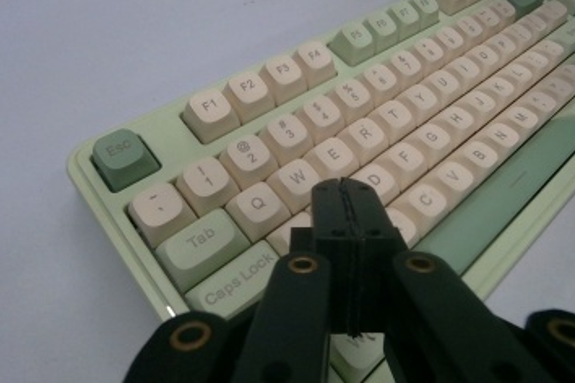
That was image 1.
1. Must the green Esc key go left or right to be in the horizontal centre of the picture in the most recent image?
right
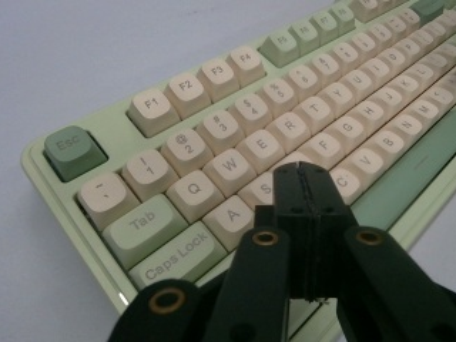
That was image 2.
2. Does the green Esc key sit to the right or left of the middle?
left
